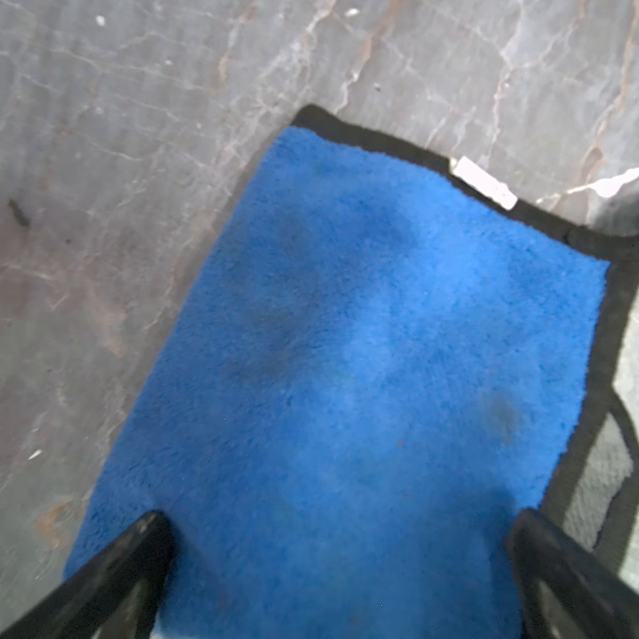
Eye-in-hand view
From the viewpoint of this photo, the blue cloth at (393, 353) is 0.098 metres away.
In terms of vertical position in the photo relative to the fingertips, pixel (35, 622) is further down.
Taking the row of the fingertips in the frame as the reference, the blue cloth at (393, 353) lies above it.
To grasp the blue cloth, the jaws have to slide right.
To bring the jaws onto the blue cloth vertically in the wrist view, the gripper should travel 0.036 metres up.
